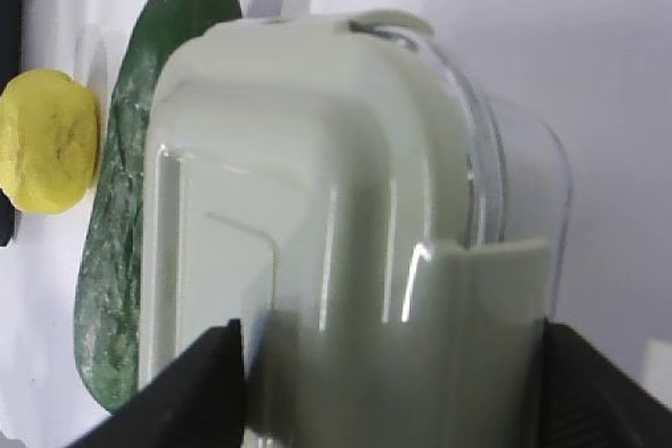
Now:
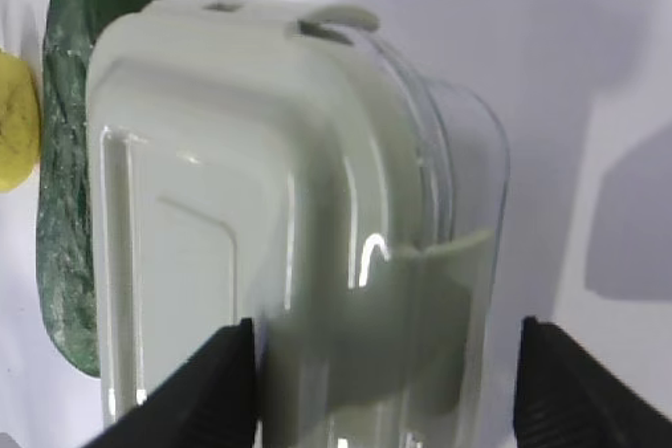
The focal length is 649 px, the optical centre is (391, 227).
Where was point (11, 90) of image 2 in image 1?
[74, 119]
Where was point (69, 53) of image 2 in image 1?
[137, 106]
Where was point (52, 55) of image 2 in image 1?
[120, 105]
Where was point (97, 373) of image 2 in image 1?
hidden
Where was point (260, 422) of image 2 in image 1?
on the gripper
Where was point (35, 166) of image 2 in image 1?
[87, 195]
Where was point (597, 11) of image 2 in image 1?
[670, 151]
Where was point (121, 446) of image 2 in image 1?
on the gripper
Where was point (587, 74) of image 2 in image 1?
[653, 212]
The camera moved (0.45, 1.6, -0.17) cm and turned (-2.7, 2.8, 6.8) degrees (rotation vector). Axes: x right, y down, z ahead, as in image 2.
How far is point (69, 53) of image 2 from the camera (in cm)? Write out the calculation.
In image 1: (137, 106)
Lens distortion: small
Corrected for the turn = (137, 106) rotated by (2.7, -2.8, -6.8) degrees = (82, 105)
Shift in y = 105 - 53 = 52 px
Pixels from centre = 105 - 227 = -122 px
Depth = (focal length · move down - pixels from centre · move ahead) / shift = (649 · 1.6 - (-122) · (-0.17)) / 52 = (1038.4 - 20.74) / 52 = 1017.66 / 52 = 19.6 cm
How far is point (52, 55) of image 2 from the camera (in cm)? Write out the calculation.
In image 1: (120, 105)
Lens distortion: small
Corrected for the turn = (120, 105) rotated by (2.7, -2.8, -6.8) degrees = (64, 106)
Shift in y = 106 - 55 = 51 px
Pixels from centre = 106 - 227 = -121 px
Depth = (focal length · move down - pixels from centre · move ahead) / shift = (649 · 1.6 - (-121) · (-0.17)) / 51 = (1038.4 - 20.57) / 51 = 1017.83 / 51 = 20.0 cm
